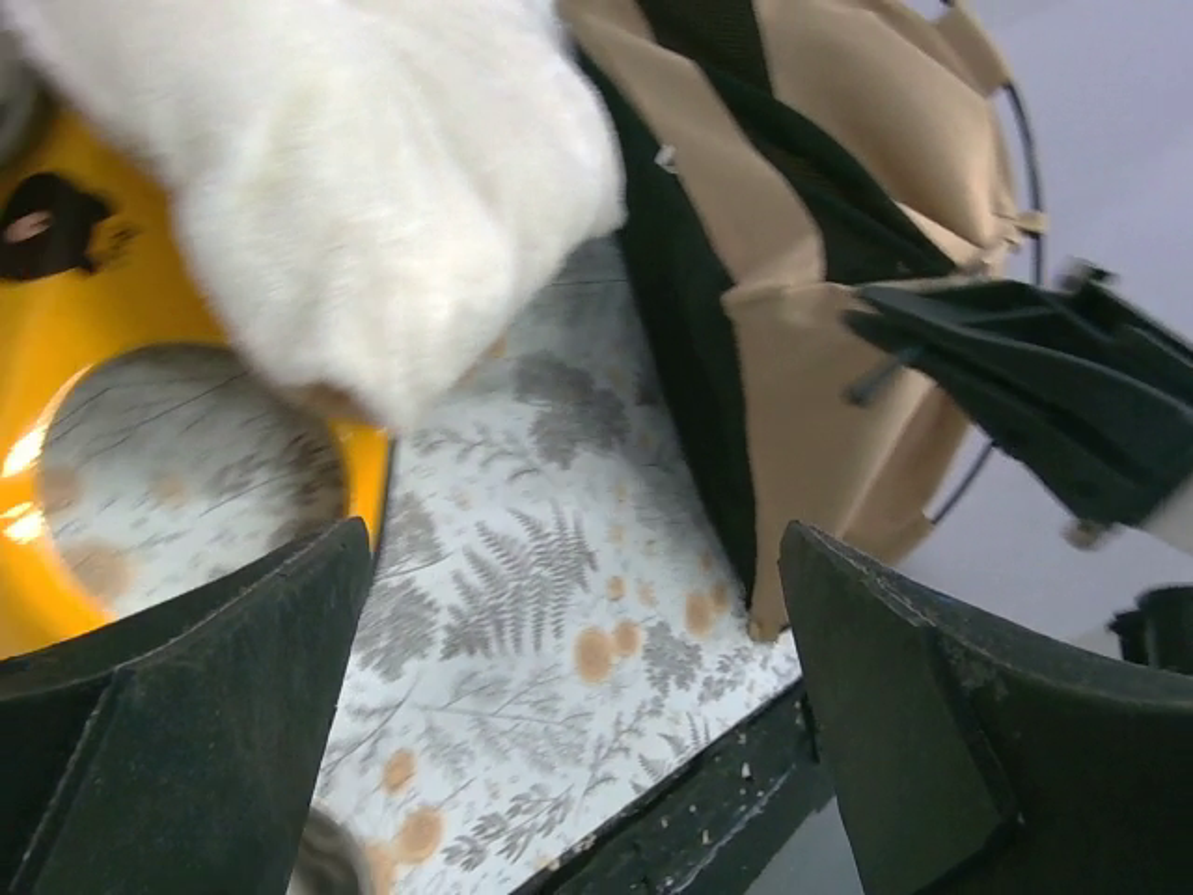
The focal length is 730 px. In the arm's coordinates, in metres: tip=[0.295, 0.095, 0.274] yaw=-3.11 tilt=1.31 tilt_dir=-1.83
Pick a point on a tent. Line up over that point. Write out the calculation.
Tent: pixel (839, 261)
Where the gripper would land: (135, 612)
Gap right in the picture ~ 0.315 m
Gap up in the picture ~ 0.239 m
Picture right, in the arm's axes = (cos(yaw), sin(yaw)) = (cos(-3.11), sin(-3.11)) = (-1.000, -0.032)
Picture up, in the arm's axes = (-sin(yaw), cos(yaw)) = (0.032, -1.000)
Move = gap right * picture right + gap up * picture up = 0.315 * (-1.000, -0.032) + 0.239 * (0.032, -1.000) = (-0.307, -0.249) m
New position = tip + move = (0.295, 0.095) + (-0.307, -0.249) = (-0.012, -0.154) m
Distance to move = sqrt((-0.307)**2 + (-0.249)**2) = 0.395 m
Lined up to begin with (within 0.02 m)? 0.395 >= 0.02, so no
